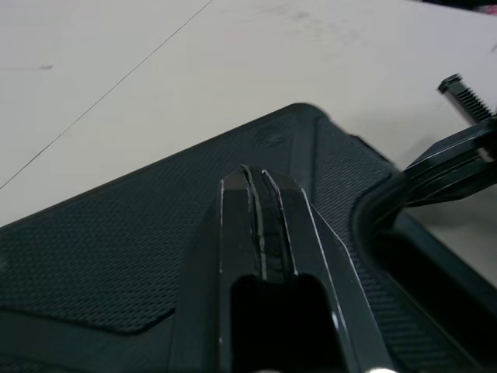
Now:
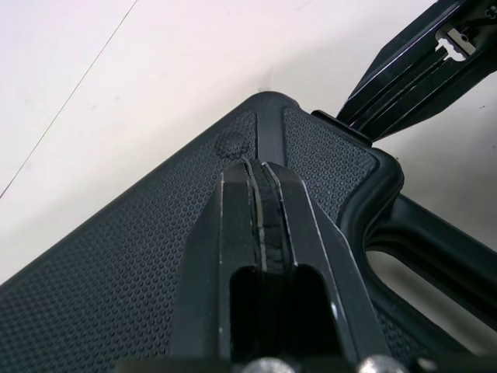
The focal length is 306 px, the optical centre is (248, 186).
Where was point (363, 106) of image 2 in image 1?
moved
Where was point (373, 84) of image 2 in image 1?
moved
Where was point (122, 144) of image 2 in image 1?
[181, 143]
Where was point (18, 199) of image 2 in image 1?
[85, 168]
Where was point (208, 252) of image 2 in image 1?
on the gripper
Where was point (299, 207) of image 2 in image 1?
on the gripper
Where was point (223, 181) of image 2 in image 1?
on the gripper
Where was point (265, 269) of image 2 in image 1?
on the gripper
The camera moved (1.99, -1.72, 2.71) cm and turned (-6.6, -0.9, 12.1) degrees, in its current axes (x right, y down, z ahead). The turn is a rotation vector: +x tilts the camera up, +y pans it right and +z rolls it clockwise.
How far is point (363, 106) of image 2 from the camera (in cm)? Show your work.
In image 1: it moved, so can't triangulate
Depth ≈ 10.5 cm
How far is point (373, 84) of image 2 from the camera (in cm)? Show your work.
In image 1: it moved, so can't triangulate
Depth ≈ 10.4 cm
